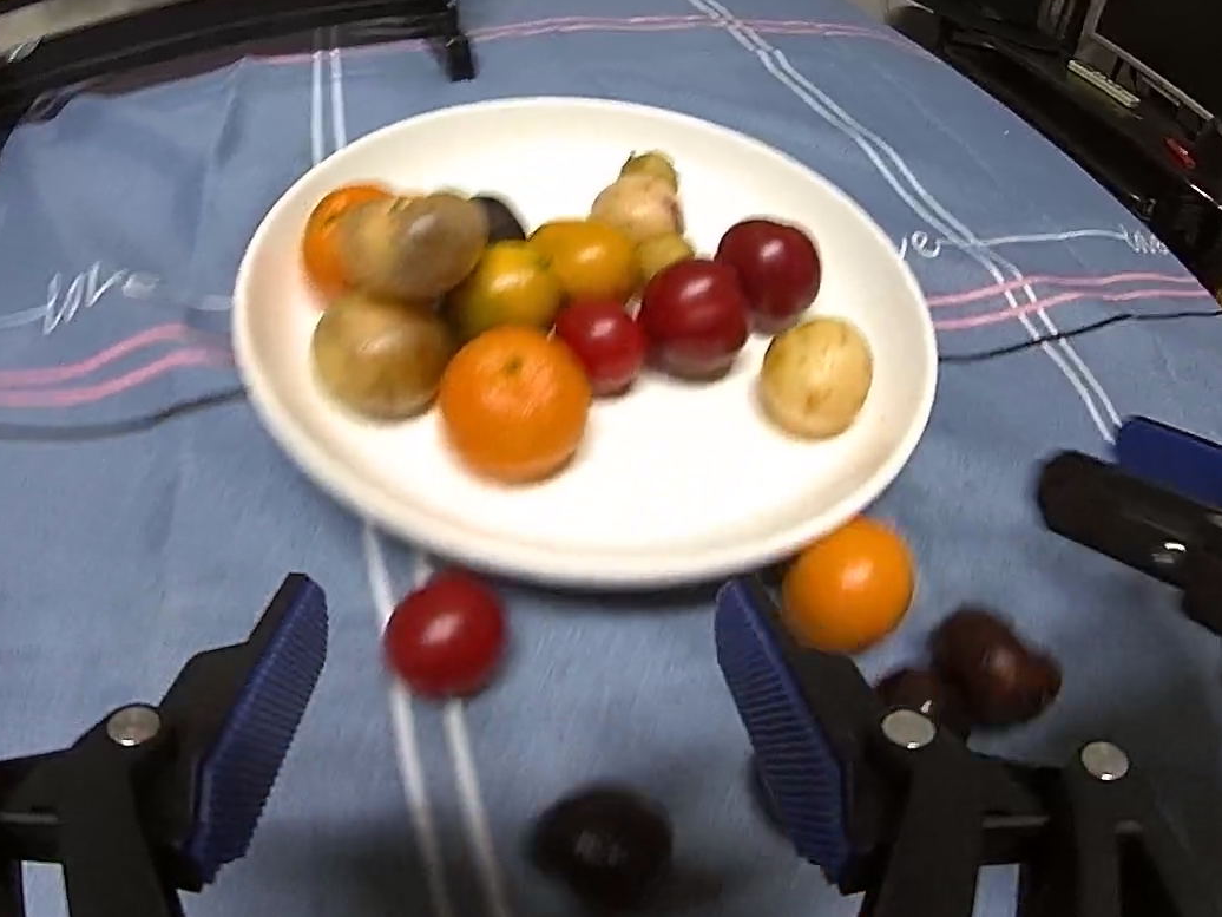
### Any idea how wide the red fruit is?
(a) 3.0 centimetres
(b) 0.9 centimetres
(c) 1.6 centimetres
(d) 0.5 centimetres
a

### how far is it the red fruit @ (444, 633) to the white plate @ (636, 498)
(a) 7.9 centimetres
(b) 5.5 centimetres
a

